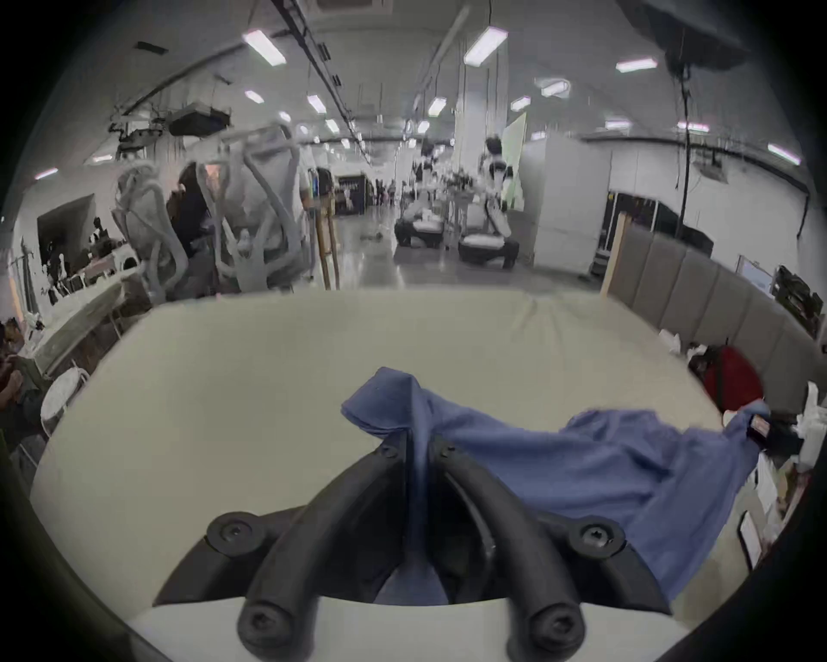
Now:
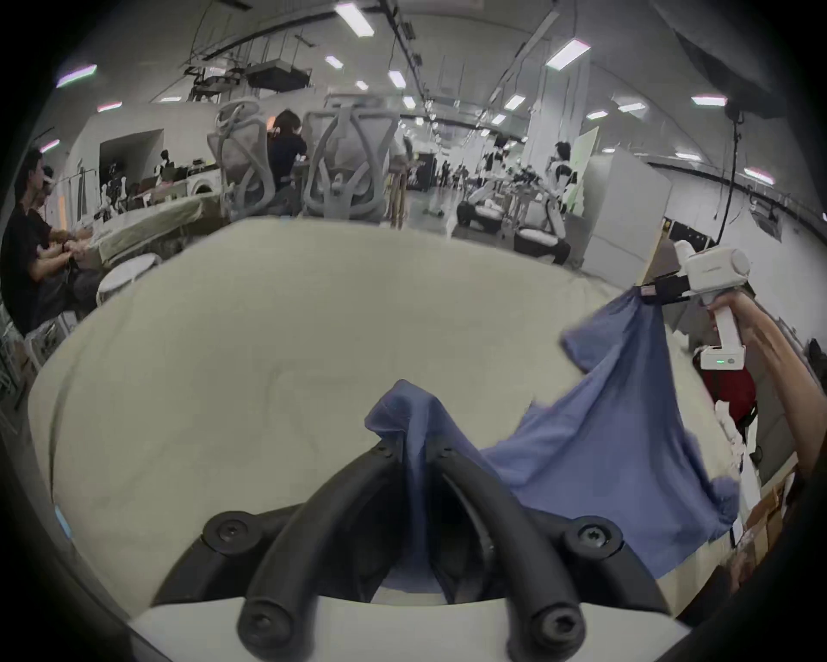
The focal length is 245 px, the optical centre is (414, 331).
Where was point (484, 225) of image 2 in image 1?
[425, 240]
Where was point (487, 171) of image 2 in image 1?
[419, 182]
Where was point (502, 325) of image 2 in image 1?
hidden
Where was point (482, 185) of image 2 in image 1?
[416, 198]
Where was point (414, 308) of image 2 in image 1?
[314, 463]
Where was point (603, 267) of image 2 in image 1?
[556, 259]
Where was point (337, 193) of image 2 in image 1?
[246, 254]
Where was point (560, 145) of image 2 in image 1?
[489, 141]
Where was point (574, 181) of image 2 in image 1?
[510, 175]
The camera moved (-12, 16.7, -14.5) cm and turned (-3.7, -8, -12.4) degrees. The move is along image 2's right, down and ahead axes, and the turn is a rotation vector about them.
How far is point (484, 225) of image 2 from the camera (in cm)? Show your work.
Match in image 1: (425, 240)
Lens distortion: too large to triangulate
Depth by eye ≈ 331.3 cm
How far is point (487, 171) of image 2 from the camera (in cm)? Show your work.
Match in image 1: (419, 182)
Lens distortion: too large to triangulate
Depth by eye ≈ 295.1 cm
